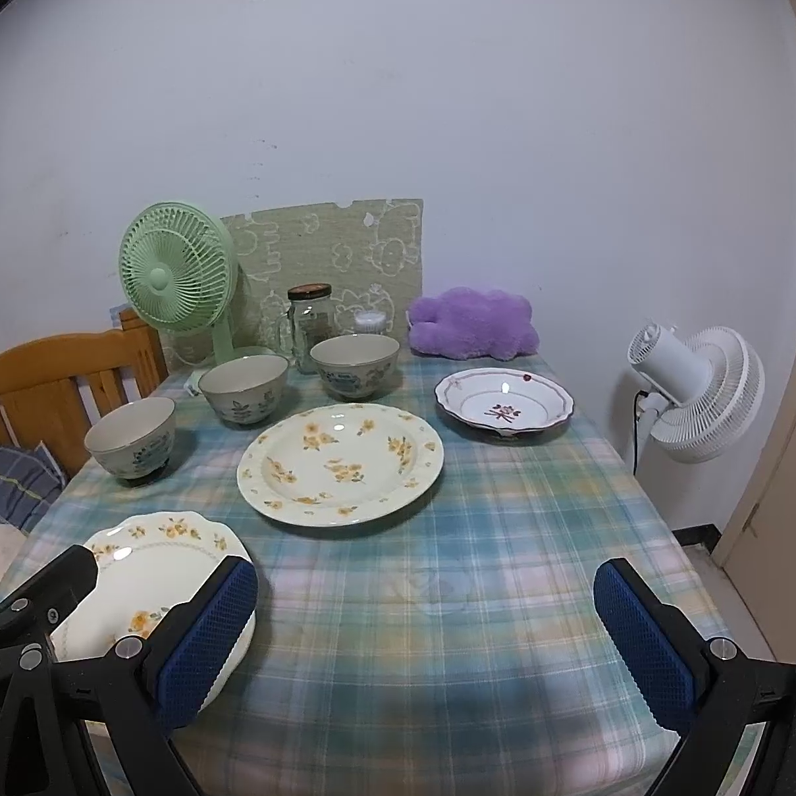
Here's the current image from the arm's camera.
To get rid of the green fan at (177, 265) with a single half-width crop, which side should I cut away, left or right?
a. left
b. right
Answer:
a. left
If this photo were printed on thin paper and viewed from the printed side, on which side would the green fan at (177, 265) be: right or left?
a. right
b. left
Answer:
b. left
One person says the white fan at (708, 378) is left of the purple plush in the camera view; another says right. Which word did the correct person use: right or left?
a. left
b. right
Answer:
b. right
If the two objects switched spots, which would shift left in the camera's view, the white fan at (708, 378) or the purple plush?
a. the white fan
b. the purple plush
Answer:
a. the white fan
